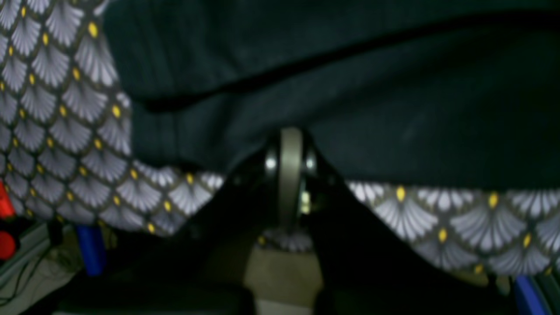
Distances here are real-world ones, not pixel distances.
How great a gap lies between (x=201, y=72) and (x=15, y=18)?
115 millimetres

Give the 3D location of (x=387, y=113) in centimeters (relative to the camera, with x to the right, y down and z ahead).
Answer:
(4.5, -2.1, 10.5)

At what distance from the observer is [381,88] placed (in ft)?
0.334

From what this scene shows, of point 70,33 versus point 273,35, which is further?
point 70,33

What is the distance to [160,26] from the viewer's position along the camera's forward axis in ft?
0.369

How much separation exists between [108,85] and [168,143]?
46 mm

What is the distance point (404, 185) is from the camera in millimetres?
115

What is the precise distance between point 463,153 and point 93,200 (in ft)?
0.735

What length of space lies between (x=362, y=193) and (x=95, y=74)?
0.157 m

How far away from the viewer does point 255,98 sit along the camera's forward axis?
11.6cm

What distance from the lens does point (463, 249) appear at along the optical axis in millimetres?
119

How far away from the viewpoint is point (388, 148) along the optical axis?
0.110 meters

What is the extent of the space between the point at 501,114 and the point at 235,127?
117mm

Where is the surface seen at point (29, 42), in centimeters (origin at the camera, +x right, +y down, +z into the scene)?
(-14.3, -6.6, 13.0)

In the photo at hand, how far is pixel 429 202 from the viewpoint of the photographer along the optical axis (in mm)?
115

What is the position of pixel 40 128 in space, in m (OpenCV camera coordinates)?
(-0.159, -0.021, 0.152)

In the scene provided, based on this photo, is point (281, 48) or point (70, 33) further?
point (70, 33)

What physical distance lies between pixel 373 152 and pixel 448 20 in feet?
0.189

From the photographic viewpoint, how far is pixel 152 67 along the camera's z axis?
0.118 m

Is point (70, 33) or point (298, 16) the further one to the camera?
point (70, 33)

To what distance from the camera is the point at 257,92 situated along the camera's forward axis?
115mm
